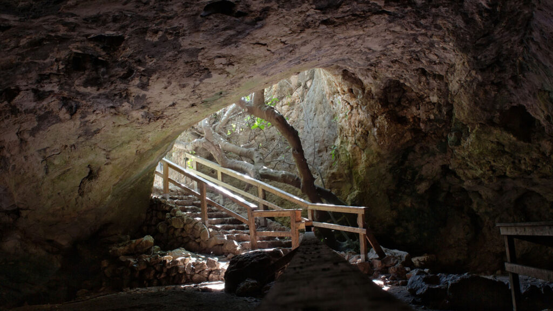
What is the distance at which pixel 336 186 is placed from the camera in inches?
323

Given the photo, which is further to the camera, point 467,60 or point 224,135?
point 224,135

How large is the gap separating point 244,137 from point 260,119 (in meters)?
2.28

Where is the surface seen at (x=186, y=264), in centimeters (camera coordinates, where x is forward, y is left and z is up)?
(512, 143, -172)

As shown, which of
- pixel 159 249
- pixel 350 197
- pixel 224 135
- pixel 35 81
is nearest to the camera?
pixel 35 81

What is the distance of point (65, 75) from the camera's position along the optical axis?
8.73 feet

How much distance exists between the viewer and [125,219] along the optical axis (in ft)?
19.2

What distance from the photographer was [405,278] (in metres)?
4.90

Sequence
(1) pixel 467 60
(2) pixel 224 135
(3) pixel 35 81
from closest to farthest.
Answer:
(3) pixel 35 81 → (1) pixel 467 60 → (2) pixel 224 135

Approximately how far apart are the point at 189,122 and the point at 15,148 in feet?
6.44

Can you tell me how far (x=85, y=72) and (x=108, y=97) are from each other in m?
0.51

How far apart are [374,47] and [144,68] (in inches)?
103

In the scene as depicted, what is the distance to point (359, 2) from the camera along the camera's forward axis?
2664 mm

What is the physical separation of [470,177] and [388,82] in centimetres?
226

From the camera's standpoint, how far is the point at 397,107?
5934mm

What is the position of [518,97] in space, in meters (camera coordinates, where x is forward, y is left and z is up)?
(3.65, -2.72, 0.65)

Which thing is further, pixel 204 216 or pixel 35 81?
pixel 204 216

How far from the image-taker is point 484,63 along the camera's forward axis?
11.8ft

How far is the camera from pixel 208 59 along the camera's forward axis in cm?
297

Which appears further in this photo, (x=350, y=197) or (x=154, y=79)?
(x=350, y=197)

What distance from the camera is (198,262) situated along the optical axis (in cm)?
516

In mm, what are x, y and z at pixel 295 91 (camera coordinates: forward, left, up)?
(10984, -651, 2173)

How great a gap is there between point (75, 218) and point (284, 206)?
17.1 feet
